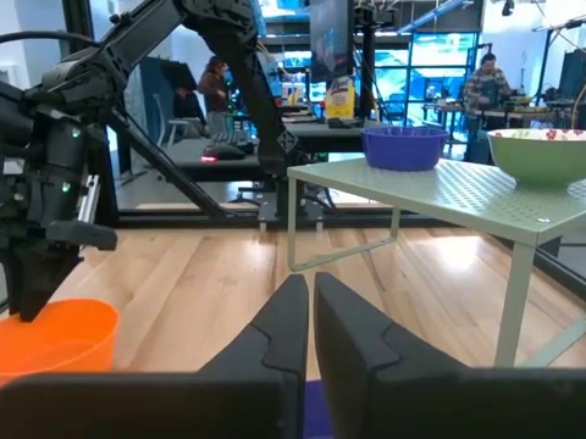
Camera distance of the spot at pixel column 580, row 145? around 36.9 centimetres
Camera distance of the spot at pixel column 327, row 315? around 8.6 centimetres
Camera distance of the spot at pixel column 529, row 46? around 396.4 centimetres
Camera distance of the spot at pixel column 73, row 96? around 38.1 centimetres
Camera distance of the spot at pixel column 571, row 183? around 44.3 centimetres
